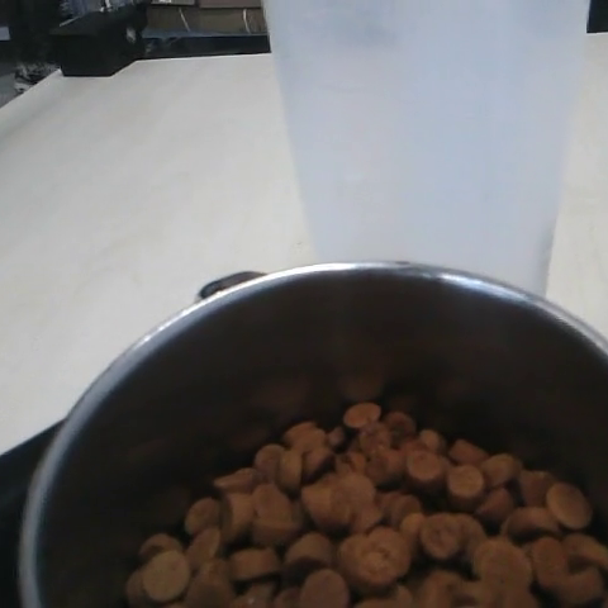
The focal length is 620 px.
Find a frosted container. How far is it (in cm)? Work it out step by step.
Position in the image: (428, 108)
Edges: (290, 146), (565, 146)
Size in pixels = 565 − 290 = 275 px
Real size ≈ 6.4 cm
Distance = focal length × real size ÷ size in pixels = 620 × 6.4 ÷ 275 = 14.4 cm
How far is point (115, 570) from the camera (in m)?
0.10
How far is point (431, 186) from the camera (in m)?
0.14
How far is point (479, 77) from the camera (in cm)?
12.9
